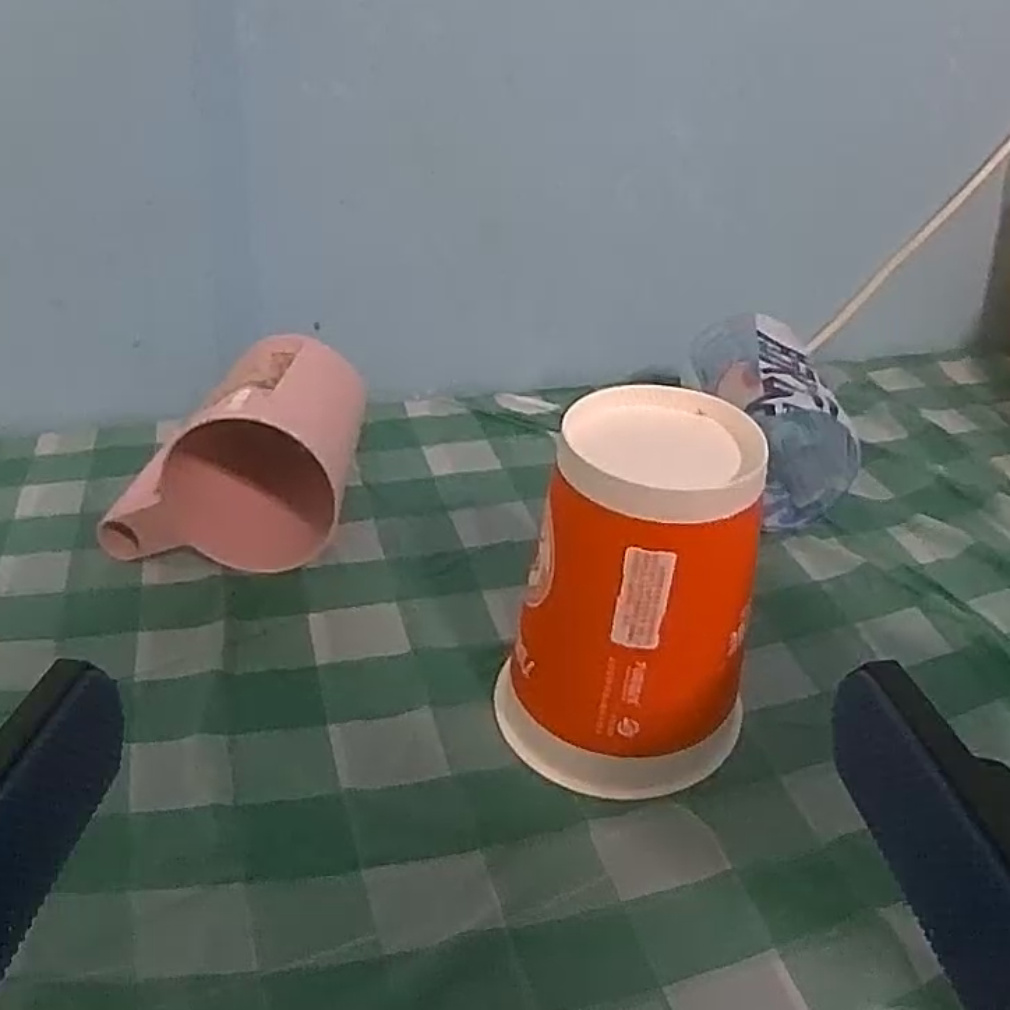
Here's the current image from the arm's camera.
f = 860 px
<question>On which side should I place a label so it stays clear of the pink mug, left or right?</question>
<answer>Right.</answer>
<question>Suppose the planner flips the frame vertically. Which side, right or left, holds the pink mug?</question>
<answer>Left.</answer>
